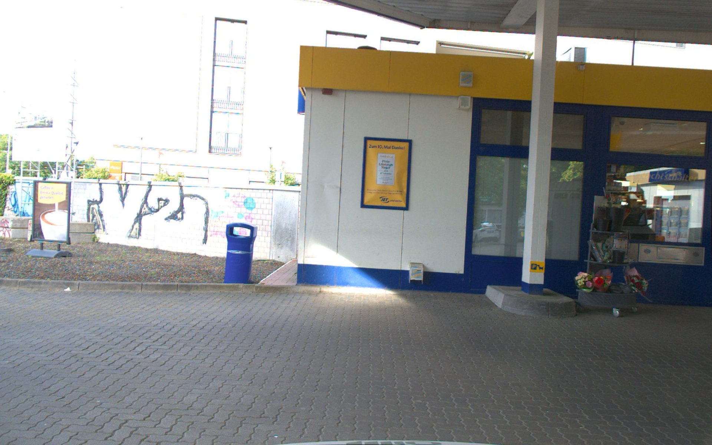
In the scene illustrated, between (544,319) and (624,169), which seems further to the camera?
(624,169)

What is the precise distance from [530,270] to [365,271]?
2.47m

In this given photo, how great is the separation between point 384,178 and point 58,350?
5051mm

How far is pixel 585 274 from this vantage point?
8.18 metres

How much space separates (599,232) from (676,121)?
3.05 m

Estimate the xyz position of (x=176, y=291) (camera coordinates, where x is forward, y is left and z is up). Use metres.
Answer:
(9.20, 2.84, -1.06)

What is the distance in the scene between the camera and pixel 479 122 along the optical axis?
925cm

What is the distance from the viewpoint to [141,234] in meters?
17.0

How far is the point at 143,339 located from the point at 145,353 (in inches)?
18.8

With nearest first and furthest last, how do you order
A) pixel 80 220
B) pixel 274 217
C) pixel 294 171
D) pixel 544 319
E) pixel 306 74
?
1. pixel 544 319
2. pixel 306 74
3. pixel 274 217
4. pixel 80 220
5. pixel 294 171

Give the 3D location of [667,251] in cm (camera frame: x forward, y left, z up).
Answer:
(929, -474, -48)

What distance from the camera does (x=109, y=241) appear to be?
1797 cm

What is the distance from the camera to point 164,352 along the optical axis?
5864 millimetres

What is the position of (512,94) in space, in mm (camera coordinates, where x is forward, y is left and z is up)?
(9145, -2304, 1812)

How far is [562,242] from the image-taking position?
933 cm

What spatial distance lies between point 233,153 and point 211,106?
3229 millimetres

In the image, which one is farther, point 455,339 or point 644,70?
point 644,70

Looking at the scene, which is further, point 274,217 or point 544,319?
point 274,217

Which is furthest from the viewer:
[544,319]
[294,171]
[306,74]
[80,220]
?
[294,171]

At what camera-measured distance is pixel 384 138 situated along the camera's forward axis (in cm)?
924

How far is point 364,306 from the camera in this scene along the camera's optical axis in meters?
8.15

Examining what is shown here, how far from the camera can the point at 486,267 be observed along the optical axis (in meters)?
9.27

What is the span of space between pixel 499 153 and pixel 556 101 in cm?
121
